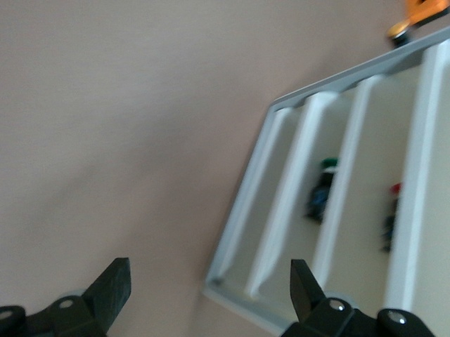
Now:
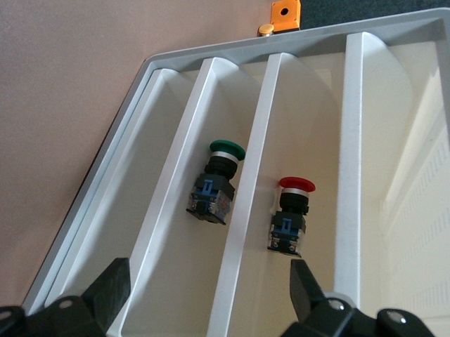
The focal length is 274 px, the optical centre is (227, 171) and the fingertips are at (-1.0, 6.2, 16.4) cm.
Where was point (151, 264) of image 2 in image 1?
[274, 254]
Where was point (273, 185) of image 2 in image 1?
[384, 192]
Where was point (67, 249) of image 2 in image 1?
[225, 240]
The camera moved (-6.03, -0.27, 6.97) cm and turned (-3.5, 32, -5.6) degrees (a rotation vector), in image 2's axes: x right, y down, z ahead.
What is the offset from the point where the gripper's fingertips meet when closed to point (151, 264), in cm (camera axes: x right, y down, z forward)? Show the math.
Same point in image 1: (274, 254)
Lens distortion: small
With the camera's turn undone = (274, 254) rotated by (3.5, -32, 5.6) degrees = (107, 237)
Disparity in x = 107 − 151 = -44 px
Pixels from centre = 107 − 227 = -120 px
Depth = (focal length × move right − pixels from centre × move ahead) / disparity = (274 × (-6.03) − (-120) × 6.97) / (-44) = (-1652.22 − (-836.4)) / (-44) = -815.82 / (-44) = 18.5 cm
Right of the camera = (x − centre x) × depth / focal length = (151 − 227) × 18.5 / 274 = -5.1 cm
Down from the camera = (y − centre y) × depth / focal length = (264 − 171) × 18.5 / 274 = 6.3 cm
From the fingertips = (right, down, depth) − fingertips = (-5.1, 6.3, 18.5) − (-1.0, 6.2, 16.4) = (-4.1, 0.1, 2.1) cm
Is that point where the fingertips would close? no
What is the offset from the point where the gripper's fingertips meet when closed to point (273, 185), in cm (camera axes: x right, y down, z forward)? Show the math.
Same point in image 1: (384, 192)
Lens distortion: small
With the camera's turn undone = (384, 192) rotated by (3.5, -32, 5.6) degrees = (215, 179)
Disparity in x = 215 − 273 = -58 px
Pixels from centre = 215 − 227 = -12 px
Depth = (focal length × move right − pixels from centre × move ahead) / disparity = (274 × (-6.03) − (-12) × 6.97) / (-58) = (-1652.22 − (-83.64)) / (-58) = -1568.58 / (-58) = 27.0 cm
Right of the camera = (x − centre x) × depth / focal length = (273 − 227) × 27.0 / 274 = 4.5 cm
Down from the camera = (y − centre y) × depth / focal length = (185 − 171) × 27.0 / 274 = 1.4 cm
From the fingertips = (right, down, depth) − fingertips = (4.5, 1.4, 27.0) − (-1.0, 6.2, 16.4) = (5.5, -4.8, 10.6) cm
Is that point where the fingertips would close? no
